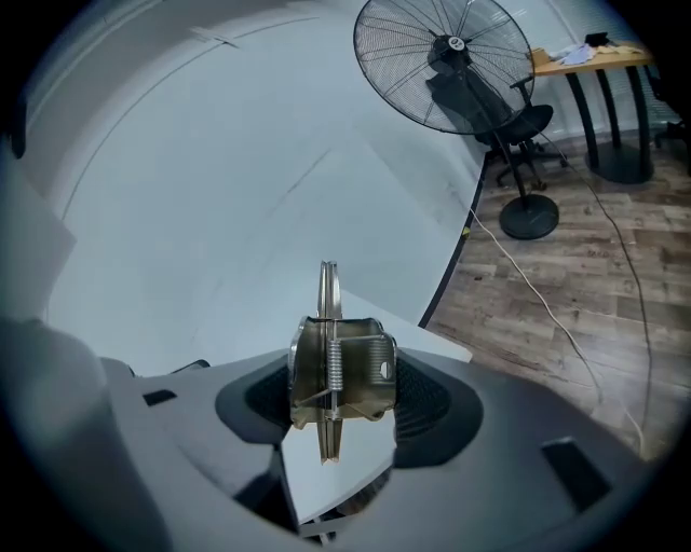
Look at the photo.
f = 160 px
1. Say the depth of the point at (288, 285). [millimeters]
That's 647 millimeters.
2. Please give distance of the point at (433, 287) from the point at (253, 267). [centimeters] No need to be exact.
About 102 centimeters, straight-line.
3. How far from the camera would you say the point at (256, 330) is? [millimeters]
Looks like 602 millimeters.
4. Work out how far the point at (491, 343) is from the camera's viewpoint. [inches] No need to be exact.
I'd say 26 inches.
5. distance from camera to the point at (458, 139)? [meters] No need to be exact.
Looks like 1.11 meters.
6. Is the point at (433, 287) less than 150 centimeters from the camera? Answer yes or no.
Yes
